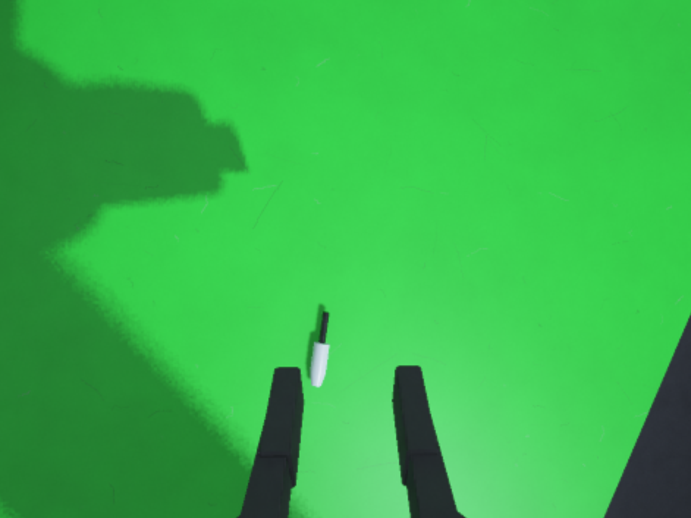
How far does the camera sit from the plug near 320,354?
21.1 centimetres

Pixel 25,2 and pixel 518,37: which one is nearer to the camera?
pixel 25,2

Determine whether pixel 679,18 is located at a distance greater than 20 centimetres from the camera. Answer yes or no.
yes

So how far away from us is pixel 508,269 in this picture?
24.2 centimetres

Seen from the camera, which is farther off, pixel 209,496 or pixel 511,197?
pixel 511,197

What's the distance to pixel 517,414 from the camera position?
23.9 centimetres

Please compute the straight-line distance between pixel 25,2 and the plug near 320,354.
24.3 centimetres

